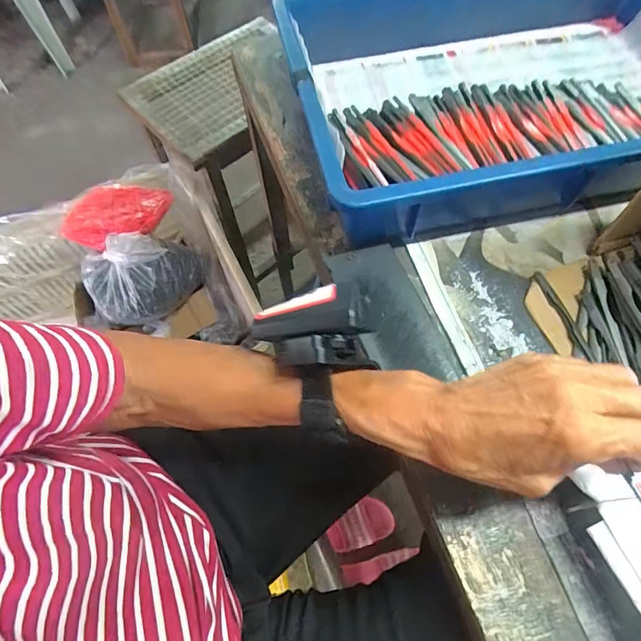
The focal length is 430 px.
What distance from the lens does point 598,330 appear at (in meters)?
0.334

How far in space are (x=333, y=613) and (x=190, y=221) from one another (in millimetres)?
670

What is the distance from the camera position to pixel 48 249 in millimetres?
800

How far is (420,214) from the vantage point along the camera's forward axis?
34.5cm

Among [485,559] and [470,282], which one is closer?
[485,559]

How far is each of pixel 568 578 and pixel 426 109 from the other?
0.367m

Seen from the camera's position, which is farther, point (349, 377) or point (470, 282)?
point (470, 282)

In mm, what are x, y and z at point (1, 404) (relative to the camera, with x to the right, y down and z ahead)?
(-149, 39, 200)

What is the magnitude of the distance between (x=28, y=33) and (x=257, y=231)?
0.996 m

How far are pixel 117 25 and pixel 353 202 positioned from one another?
1.208 metres

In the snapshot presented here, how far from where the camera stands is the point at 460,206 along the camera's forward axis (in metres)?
0.349

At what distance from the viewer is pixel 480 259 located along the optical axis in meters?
0.373

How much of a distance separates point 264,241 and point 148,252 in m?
0.403

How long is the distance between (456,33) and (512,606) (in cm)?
62.6

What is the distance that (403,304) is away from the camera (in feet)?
1.123

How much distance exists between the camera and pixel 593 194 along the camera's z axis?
1.283ft

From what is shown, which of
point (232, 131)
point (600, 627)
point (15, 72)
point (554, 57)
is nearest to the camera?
point (600, 627)

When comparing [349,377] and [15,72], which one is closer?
[349,377]

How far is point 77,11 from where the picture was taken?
1.305 metres

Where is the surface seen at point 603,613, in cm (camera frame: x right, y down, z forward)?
(17.0, 17.6, 25.7)

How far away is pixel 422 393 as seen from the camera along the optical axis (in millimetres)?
236

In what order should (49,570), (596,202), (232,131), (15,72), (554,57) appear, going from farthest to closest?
(15,72), (232,131), (554,57), (596,202), (49,570)

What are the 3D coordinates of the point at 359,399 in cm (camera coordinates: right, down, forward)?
(2.2, 4.4, 24.0)
